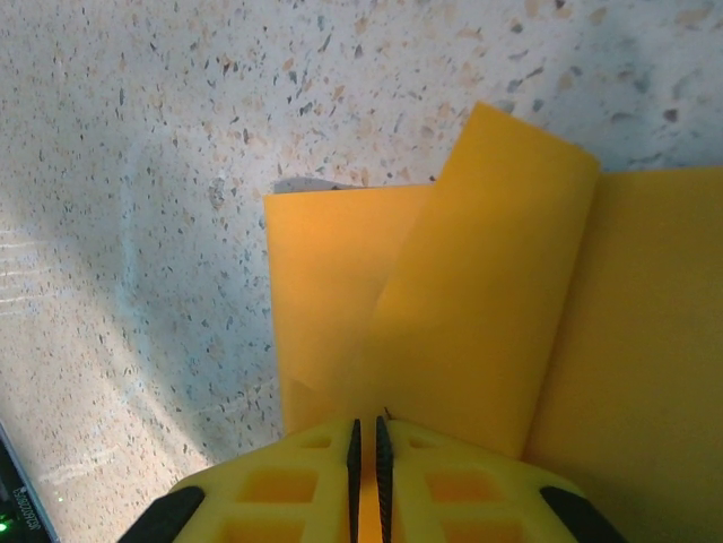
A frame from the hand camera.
the surface at <433, 360> z-depth: 8 centimetres
the surface at <14, 164> z-depth: 24 centimetres
the surface at <601, 238> z-depth: 6 centimetres
the surface at <92, 500> z-depth: 24 centimetres
the surface at <250, 98> z-depth: 11 centimetres
the surface at <342, 66> z-depth: 9 centimetres
line length the surface at <250, 98> to the surface at <433, 360>: 8 centimetres
